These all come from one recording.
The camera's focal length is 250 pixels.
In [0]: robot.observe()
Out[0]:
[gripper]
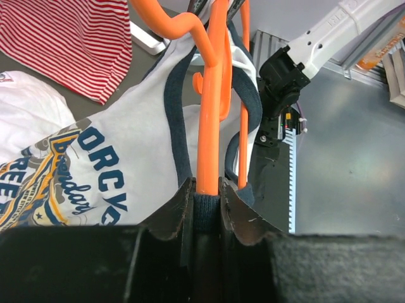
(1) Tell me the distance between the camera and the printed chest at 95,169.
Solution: 23.9 centimetres
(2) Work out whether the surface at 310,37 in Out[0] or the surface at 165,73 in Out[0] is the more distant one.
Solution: the surface at 310,37 in Out[0]
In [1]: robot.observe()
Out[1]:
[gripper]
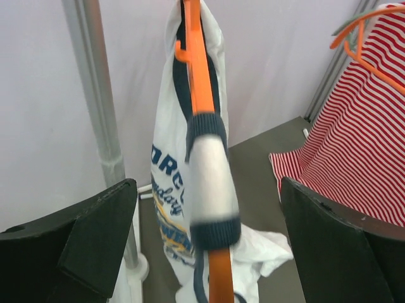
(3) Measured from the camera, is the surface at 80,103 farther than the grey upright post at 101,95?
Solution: yes
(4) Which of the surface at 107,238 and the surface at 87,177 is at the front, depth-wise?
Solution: the surface at 107,238
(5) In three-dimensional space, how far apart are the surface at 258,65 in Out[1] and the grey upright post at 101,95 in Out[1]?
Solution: 47.4 centimetres
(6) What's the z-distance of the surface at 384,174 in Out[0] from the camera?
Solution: 58.1 centimetres
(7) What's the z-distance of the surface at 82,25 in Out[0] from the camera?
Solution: 44.5 centimetres
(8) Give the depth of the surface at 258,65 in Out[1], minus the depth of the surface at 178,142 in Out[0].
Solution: 38.9 centimetres
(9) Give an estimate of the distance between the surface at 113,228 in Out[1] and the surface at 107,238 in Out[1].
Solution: 0.7 centimetres
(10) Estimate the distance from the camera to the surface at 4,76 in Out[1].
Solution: 31.4 centimetres
